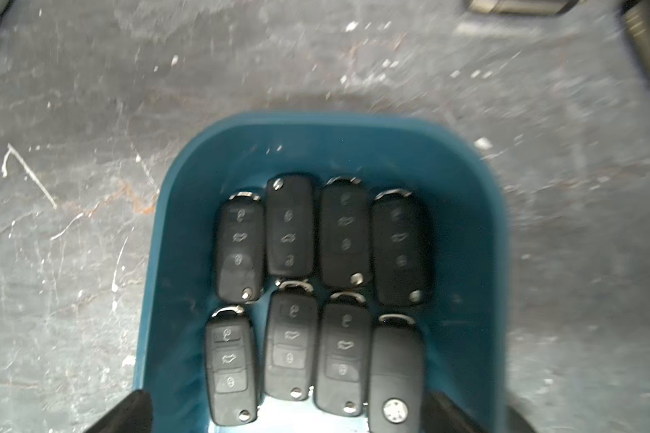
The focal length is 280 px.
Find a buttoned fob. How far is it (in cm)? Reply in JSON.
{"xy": [240, 226], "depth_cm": 18.3}
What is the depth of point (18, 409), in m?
0.214
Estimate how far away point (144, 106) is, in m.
0.219
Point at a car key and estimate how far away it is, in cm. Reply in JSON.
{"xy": [399, 351], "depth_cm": 16.7}
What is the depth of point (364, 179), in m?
0.183
